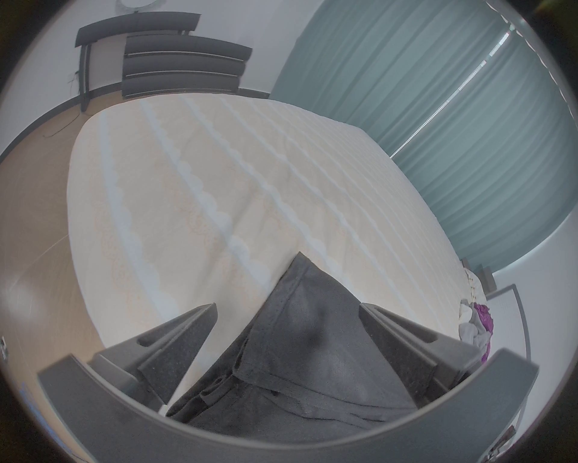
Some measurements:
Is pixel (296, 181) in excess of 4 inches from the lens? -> Yes
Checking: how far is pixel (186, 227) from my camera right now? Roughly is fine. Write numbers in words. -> Five inches
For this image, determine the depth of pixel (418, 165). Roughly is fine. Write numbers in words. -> Forty-two inches
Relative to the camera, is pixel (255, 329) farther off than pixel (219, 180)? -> No
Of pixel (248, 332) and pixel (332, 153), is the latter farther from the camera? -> Yes
